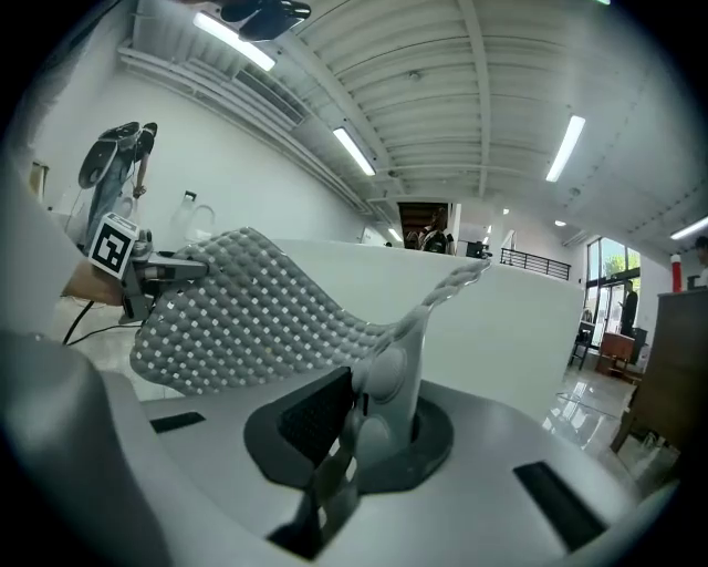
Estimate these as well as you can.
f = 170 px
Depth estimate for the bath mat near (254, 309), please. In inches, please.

About 10.9 in.

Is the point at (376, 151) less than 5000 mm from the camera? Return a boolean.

True

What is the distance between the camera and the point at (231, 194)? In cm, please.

About 215.8 cm.

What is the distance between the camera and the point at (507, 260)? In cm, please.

About 622.2 cm.

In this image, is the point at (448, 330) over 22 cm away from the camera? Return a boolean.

True

